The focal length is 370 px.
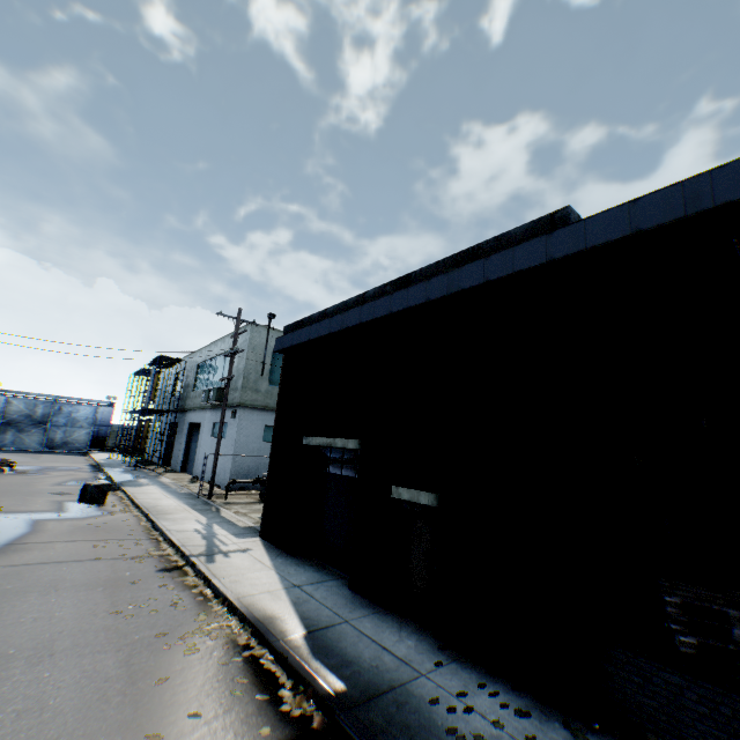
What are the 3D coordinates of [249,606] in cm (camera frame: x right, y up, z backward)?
(-229, -448, -700)

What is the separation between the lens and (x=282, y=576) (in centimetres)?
870

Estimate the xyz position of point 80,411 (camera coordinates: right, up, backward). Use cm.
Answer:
(-3476, -493, -4441)

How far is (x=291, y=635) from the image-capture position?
20.0 ft

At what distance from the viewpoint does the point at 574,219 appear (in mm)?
5992

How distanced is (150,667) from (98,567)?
195 inches

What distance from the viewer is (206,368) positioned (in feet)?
94.9

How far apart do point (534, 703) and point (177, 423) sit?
36905 millimetres

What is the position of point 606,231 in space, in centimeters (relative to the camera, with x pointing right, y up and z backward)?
(264, 154, -412)

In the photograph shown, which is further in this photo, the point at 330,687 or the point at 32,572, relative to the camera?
the point at 32,572

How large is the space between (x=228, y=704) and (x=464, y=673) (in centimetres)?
326

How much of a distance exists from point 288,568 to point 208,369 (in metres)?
22.3

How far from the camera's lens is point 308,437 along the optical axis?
10.8 m

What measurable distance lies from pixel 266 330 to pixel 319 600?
1813 cm

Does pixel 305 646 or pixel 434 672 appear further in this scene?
pixel 305 646

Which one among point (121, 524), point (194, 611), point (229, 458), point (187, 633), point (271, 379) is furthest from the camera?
point (271, 379)

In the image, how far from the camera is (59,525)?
12.2m

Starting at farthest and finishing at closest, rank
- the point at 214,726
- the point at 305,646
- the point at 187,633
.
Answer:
the point at 187,633 → the point at 305,646 → the point at 214,726

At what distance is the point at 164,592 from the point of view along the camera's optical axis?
777cm

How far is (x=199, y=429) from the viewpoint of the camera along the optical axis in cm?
2828

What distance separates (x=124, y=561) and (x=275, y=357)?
15.4 metres

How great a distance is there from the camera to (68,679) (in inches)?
193
